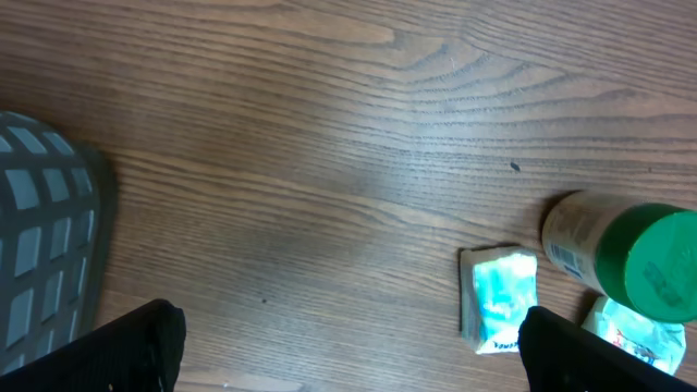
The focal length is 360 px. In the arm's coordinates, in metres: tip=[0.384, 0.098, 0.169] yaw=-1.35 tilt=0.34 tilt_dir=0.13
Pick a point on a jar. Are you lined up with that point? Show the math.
Jar: pixel (618, 239)
Spot straight below the gripper: (340, 213)
Error right in the picture ≈ 0.158 m
Error up in the picture ≈ -0.001 m
Picture right, in the arm's axes = (cos(yaw), sin(yaw)) = (cos(-1.35), sin(-1.35)) = (0.219, -0.976)
Picture up, in the arm's axes = (-sin(yaw), cos(yaw)) = (0.976, 0.219)
Move = error right × picture right + error up × picture up = 0.158 × (0.219, -0.976) + (-0.001) × (0.976, 0.219) = (0.034, -0.154) m
New position = tip + move = (0.384, 0.098) + (0.034, -0.154) = (0.418, -0.056) m
Distance to move = √(0.034² + (-0.154)²) = 0.158 m
Lined up (within 0.02 m)? 0.158 ≥ 0.02, so no
